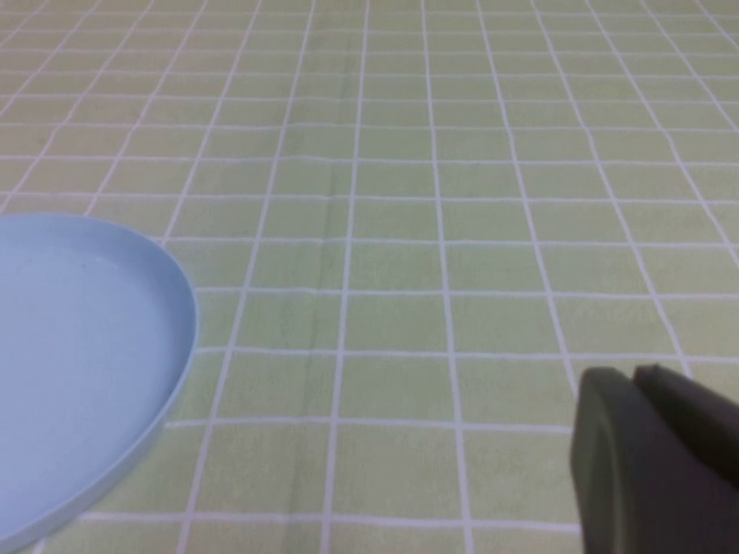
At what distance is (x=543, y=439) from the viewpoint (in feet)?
0.910

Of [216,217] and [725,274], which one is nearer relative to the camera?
[725,274]

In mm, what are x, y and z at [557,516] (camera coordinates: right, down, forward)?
(68, 80, 252)

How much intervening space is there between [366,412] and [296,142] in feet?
0.747

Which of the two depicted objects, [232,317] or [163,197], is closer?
[232,317]

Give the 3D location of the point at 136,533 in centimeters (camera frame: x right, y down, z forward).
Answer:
(-8.1, 8.5, 24.7)

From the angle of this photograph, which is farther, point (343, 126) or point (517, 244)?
point (343, 126)

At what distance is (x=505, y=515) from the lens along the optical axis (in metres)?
0.252

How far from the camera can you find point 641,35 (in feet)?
1.937

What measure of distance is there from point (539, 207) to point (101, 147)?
0.906 feet

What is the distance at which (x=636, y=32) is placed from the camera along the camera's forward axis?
1.944 ft

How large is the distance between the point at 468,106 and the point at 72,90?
0.286 meters

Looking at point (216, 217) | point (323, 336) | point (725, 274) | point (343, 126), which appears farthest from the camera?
point (343, 126)

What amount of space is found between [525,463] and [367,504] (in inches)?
2.48

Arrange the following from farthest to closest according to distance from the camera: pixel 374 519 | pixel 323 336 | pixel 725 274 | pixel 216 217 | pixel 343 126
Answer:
1. pixel 343 126
2. pixel 216 217
3. pixel 725 274
4. pixel 323 336
5. pixel 374 519

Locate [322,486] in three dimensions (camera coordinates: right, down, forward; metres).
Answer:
(-0.017, 0.072, 0.260)

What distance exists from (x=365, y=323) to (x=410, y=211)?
0.312 feet

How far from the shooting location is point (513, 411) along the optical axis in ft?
0.942

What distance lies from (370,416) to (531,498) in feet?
0.229

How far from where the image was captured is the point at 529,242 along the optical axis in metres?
0.373

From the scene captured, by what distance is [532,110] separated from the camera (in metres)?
0.487

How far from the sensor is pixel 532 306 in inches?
13.18

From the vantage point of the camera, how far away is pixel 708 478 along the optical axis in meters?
0.081
